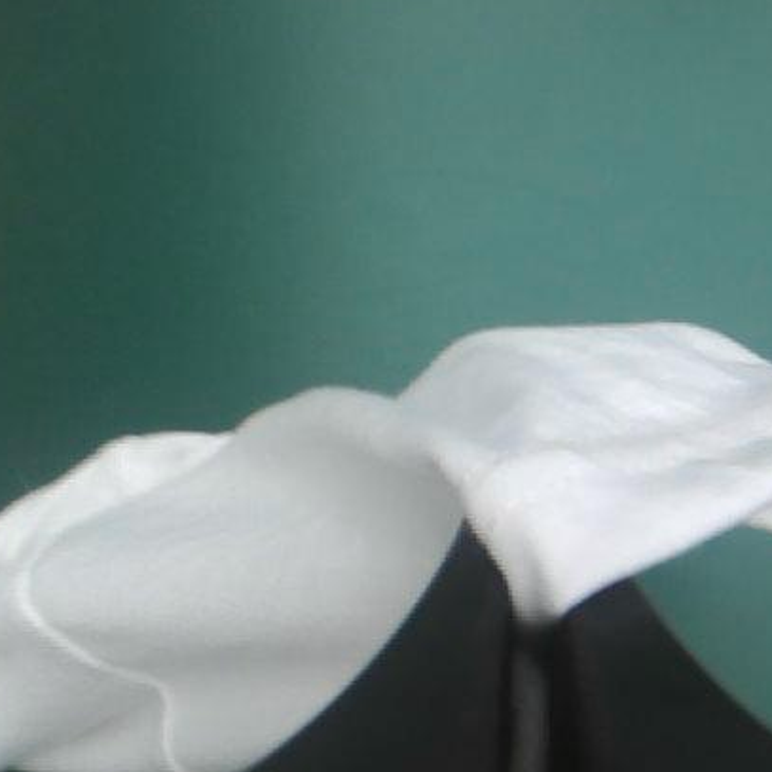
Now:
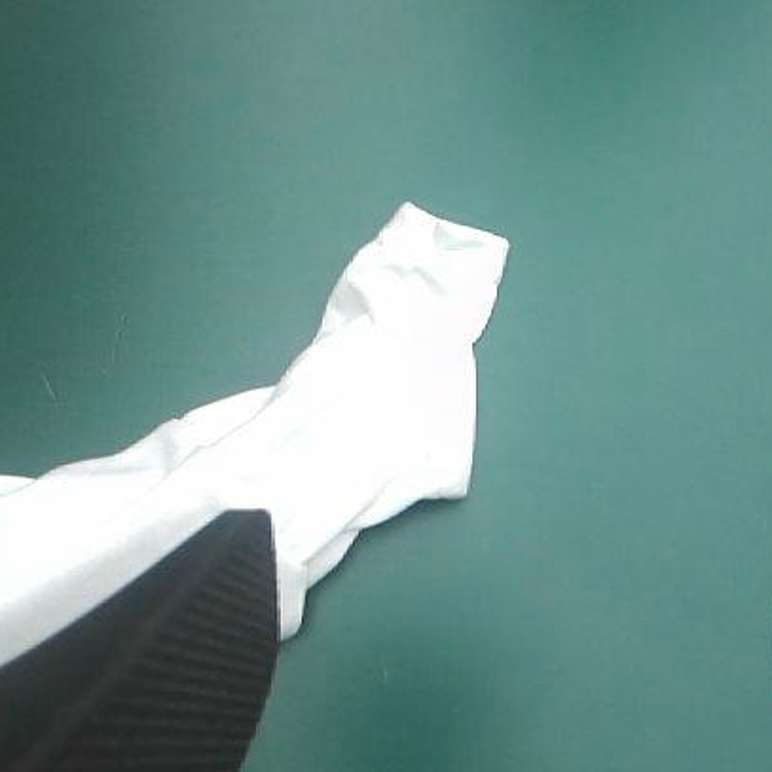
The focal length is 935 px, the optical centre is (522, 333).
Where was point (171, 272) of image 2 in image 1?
[152, 305]
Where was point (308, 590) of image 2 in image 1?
hidden
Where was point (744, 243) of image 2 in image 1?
out of view
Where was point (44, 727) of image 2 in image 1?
on the gripper
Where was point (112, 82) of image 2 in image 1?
[56, 30]
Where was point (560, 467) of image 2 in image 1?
[695, 571]
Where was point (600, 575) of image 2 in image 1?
hidden
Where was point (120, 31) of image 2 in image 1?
out of view
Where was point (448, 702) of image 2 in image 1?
out of view
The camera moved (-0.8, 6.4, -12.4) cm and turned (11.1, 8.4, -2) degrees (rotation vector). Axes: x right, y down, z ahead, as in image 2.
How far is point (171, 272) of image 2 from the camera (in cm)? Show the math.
Match in image 1: (152, 305)
Lens distortion: small
Corrected for the turn = (152, 305) rotated by (-11.1, -8.4, 2) degrees = (-26, 476)
Shift in y = 476 − 272 = 204 px
Pixels from centre = 476 − 333 = 143 px
Depth = (focal length × move down − pixels from centre × move ahead) ÷ shift = (935 × 6.4 − 143 × (-12.4)) ÷ 204 = (5984 − (-1773.2)) ÷ 204 = 7757.2 ÷ 204 = 38.0 cm
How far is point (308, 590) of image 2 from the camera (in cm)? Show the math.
Match in image 1: hidden, so can't triangulate
Estimated depth ≈ 34.9 cm
